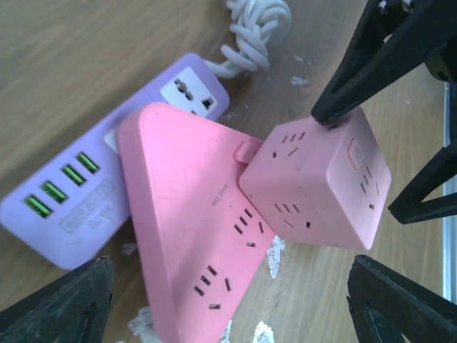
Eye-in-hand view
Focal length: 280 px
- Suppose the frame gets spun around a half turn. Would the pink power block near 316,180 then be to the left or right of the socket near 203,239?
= left
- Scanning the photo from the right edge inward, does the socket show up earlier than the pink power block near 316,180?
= no
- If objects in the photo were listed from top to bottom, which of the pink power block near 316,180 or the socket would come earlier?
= the pink power block
